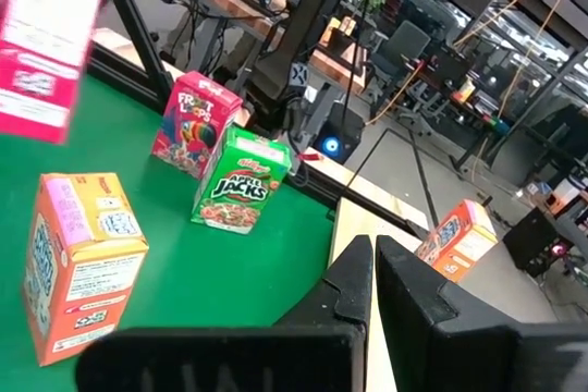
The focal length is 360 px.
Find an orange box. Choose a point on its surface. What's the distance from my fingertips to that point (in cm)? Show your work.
Where the fingertips would meet: at (379, 255), depth ≈ 10.9 cm
Orange box: at (88, 244), depth ≈ 20.0 cm
Ahead = object depth − fingertip depth = 20.0 − 10.9 = 9.1 cm
Right of the fingertips ≈ -15.6 cm
Down from the fingertips ≈ 1.0 cm
Straight-line distance = √(ahead² + right² + down²) = √(9.1² + (-15.6)² + 1.0²) = 18.1 cm
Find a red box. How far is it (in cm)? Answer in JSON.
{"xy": [201, 109], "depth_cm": 43.7}
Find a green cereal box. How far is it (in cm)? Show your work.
Pixel: (247, 167)
Edge pixels: (205, 170), (270, 195)
Apparent size = √((270 − 205)² + (195 − 170)²) = 70 px
Physical size ≈ 7.7 cm
Distance from the camera = focal length × physical size / apparent size = 360 × 7.7 / 70 = 39.6 cm
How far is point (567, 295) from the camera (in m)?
3.052
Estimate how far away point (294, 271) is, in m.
0.455
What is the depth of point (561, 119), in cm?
418.1
